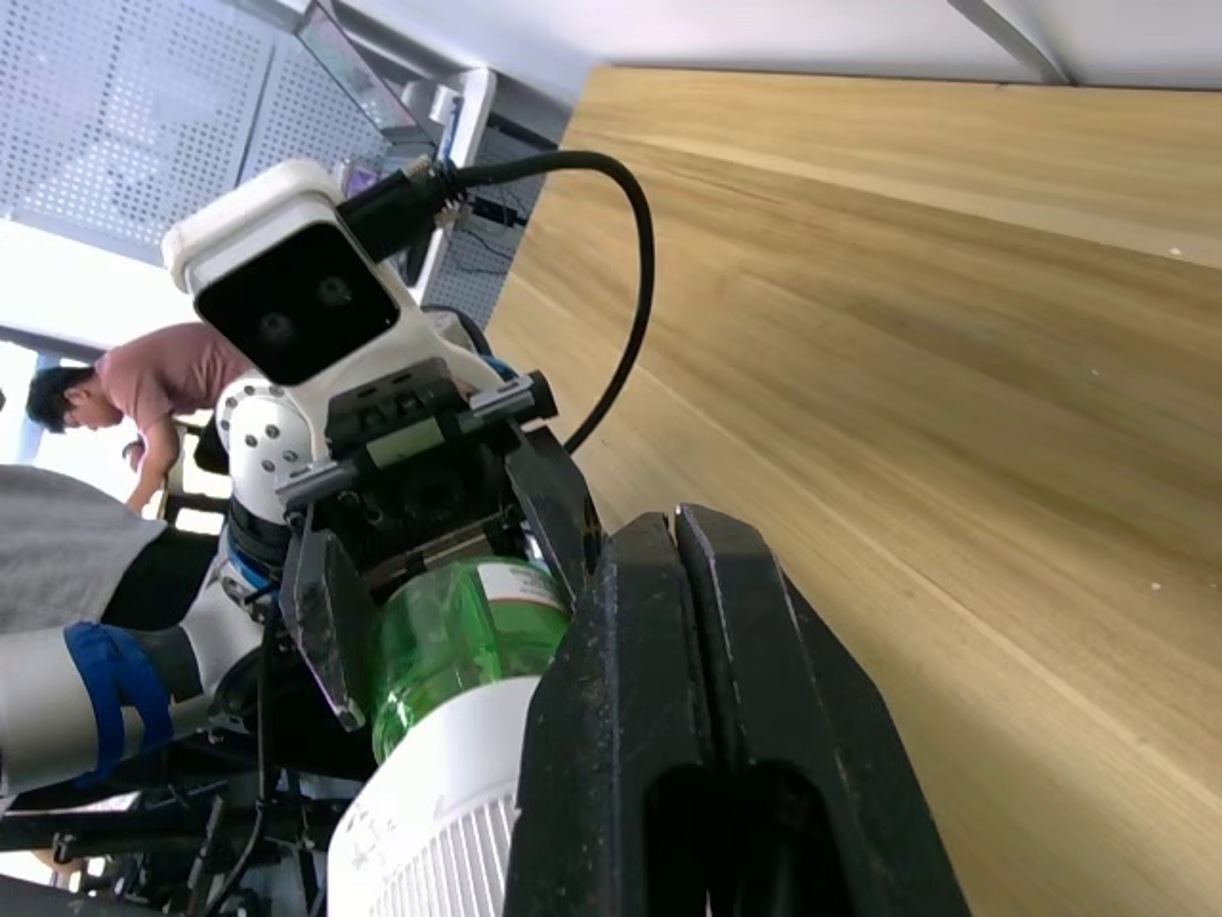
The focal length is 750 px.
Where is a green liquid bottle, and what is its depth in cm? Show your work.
Pixel: (468, 625)
Edge pixels: (371, 685), (553, 584)
Size in pixels = sqrt((553 - 371)^2 + (685 - 584)^2) = 208 px
Actual size ≈ 4.2 cm
Depth = focal length * actual size / size in pixels = 750 * 4.2 / 208 = 15.1 cm
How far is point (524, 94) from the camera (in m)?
1.044
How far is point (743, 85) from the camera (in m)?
0.458
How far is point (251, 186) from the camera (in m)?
0.189
